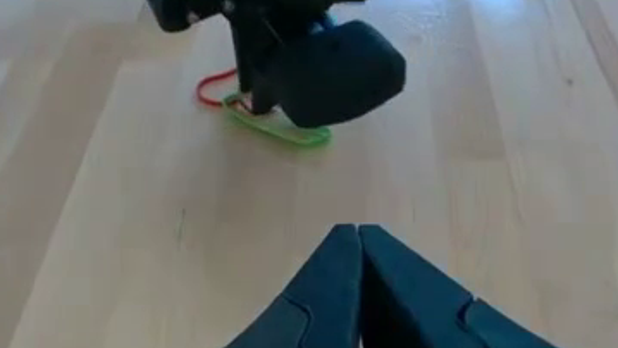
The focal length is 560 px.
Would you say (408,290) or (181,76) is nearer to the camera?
(408,290)

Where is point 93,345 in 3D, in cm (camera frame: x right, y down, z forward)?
(-11.2, 8.8, 28.6)

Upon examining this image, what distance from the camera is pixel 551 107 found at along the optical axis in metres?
0.418

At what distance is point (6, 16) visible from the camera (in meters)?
0.449

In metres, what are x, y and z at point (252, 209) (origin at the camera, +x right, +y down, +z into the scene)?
(-0.036, 0.022, 0.345)

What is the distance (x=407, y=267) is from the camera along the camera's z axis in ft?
0.281

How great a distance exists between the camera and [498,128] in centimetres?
40.1

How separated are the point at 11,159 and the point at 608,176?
39.6 cm

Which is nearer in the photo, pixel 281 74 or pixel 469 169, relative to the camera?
pixel 281 74

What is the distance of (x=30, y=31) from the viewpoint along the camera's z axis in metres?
0.438

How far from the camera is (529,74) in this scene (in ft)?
1.442

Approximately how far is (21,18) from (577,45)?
0.464 m

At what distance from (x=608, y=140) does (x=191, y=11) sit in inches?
11.97

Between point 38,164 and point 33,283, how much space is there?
8.7 cm

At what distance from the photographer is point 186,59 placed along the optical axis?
1.404 ft

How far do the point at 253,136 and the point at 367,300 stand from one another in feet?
0.987

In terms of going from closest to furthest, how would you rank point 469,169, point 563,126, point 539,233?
point 539,233 → point 469,169 → point 563,126

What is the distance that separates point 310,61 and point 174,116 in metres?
0.155

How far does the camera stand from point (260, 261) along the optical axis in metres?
0.323

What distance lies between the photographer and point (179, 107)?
395 millimetres

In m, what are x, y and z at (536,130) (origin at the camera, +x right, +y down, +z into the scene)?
(0.162, -0.032, 0.403)

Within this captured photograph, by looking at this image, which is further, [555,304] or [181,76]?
[181,76]

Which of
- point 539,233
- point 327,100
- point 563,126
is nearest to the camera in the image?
point 327,100
